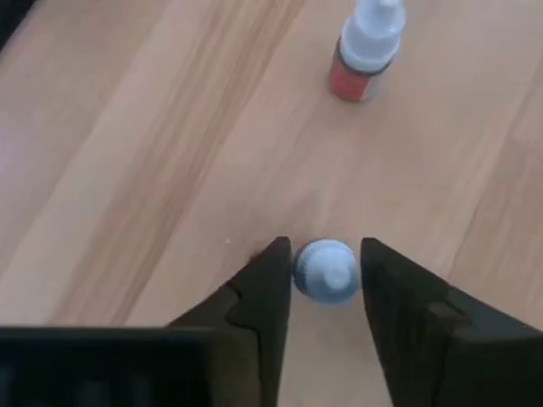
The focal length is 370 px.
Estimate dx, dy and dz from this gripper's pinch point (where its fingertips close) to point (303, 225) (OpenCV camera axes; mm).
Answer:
(-4, -10, 24)

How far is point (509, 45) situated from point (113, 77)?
6.15 inches

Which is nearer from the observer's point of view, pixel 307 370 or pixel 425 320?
pixel 425 320

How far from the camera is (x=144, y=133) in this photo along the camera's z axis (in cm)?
13.9

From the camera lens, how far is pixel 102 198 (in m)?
0.14

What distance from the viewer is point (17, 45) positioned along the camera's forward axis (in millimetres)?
147

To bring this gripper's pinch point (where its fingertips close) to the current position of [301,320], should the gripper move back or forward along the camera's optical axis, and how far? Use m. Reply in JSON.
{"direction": "forward", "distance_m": 0.019}

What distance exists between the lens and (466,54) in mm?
140

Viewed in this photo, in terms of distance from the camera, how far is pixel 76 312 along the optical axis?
13.1 cm

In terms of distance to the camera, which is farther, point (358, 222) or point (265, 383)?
point (358, 222)

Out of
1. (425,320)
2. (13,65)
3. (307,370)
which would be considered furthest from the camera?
(13,65)

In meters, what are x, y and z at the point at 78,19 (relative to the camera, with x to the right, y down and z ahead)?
(-0.076, -0.073, 0.147)

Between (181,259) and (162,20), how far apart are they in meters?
0.09

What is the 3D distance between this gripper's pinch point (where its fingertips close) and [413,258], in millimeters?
41

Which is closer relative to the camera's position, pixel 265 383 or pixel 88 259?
pixel 265 383

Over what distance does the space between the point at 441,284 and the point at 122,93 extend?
5.06 inches

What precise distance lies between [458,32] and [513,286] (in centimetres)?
10.0

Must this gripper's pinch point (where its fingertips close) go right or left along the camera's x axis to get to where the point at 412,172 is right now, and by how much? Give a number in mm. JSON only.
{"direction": "right", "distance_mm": 37}

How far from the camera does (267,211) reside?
0.13 meters

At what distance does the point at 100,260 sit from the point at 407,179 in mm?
115

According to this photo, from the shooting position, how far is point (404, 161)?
135mm

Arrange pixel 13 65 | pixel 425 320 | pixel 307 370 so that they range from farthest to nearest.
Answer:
pixel 13 65 → pixel 307 370 → pixel 425 320

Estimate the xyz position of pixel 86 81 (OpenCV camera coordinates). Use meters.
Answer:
(-0.071, -0.047, 0.143)

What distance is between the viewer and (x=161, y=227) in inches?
5.27

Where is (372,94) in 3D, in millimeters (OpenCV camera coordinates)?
(38, -41, 136)

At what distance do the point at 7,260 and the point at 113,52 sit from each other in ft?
0.28

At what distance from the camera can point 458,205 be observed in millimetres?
132
